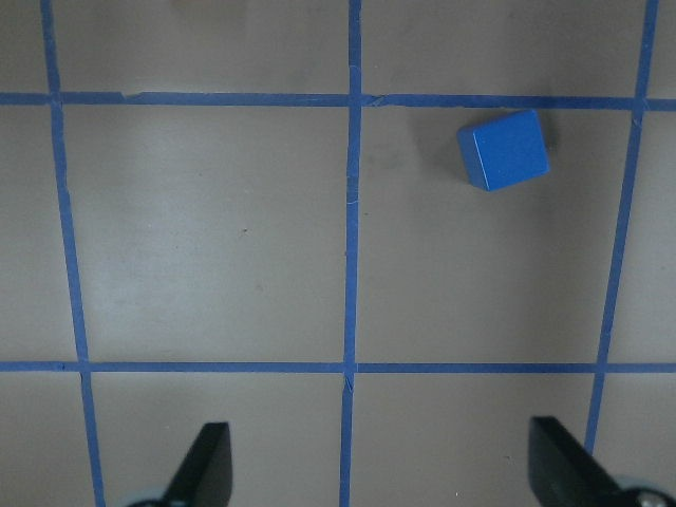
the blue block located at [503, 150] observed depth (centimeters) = 37
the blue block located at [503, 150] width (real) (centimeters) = 6
